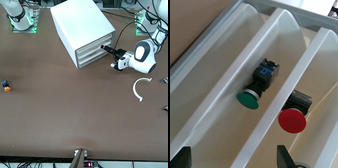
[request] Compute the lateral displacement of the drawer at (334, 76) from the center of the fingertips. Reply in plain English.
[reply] Measured sideways from the fingers, the position of the drawer at (334, 76) is 6.0 in to the right.
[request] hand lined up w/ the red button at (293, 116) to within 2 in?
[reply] no
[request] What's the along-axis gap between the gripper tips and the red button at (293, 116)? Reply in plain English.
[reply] The fingertips would come level with the red button at (293, 116) after a forward move of 1.6 in.
